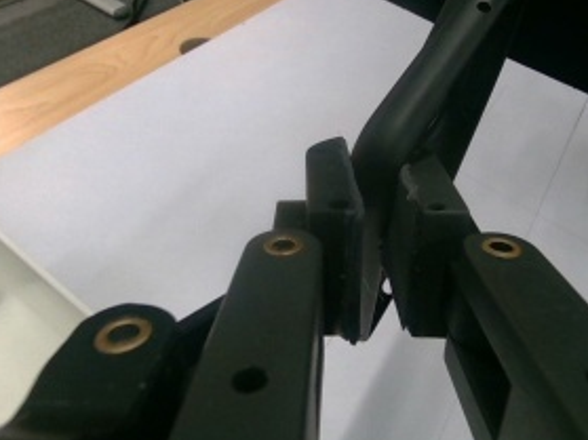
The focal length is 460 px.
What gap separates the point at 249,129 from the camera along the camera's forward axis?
1.436 ft

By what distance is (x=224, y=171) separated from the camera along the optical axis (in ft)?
1.315

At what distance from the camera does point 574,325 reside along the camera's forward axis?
2.33 inches

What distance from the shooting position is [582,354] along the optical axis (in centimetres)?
5.4

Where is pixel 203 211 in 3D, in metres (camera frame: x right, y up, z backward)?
(-0.071, 0.007, -0.372)

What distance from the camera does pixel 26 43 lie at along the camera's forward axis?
1569 millimetres

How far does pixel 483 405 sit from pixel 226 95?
432 millimetres

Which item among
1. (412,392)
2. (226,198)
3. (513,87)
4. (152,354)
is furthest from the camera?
(513,87)

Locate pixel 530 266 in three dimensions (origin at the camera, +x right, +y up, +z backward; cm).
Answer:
(3.9, -0.8, -7.2)

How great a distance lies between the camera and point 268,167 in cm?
41.0

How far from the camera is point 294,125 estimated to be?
0.448 metres

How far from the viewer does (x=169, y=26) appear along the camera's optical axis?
1.861 ft

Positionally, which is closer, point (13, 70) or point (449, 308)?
point (449, 308)

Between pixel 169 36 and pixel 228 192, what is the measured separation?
271 millimetres

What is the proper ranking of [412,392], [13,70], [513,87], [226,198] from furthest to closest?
1. [13,70]
2. [513,87]
3. [226,198]
4. [412,392]

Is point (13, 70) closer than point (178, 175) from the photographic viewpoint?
No

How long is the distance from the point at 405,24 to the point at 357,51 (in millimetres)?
110

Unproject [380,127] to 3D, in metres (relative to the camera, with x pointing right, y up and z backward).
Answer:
(0.020, 0.022, -0.106)

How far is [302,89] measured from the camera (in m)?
0.484

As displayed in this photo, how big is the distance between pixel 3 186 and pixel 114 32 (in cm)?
149.3

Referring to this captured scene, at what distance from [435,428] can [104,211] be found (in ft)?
0.931

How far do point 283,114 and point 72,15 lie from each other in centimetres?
158.9
